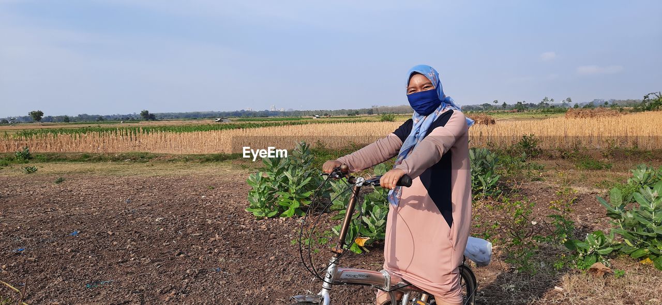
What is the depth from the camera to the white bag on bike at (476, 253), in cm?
251.4
